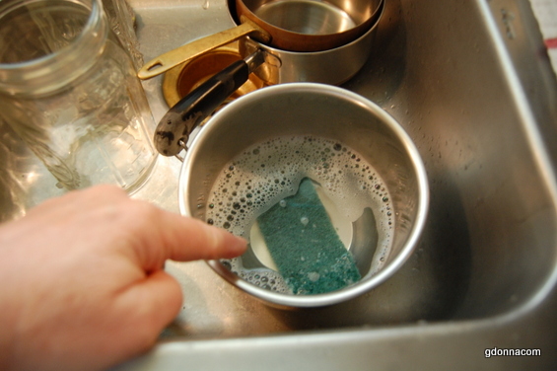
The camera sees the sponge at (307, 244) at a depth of 38.6cm.
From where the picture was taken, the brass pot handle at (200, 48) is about 37.1cm away.
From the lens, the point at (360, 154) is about 40.0cm away.
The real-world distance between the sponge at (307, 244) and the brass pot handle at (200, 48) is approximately 17.7cm.
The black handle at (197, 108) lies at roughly 35.9cm from the camera.
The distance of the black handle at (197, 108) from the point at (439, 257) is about 22.3cm.
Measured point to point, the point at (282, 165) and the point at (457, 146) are 14.5cm apart.
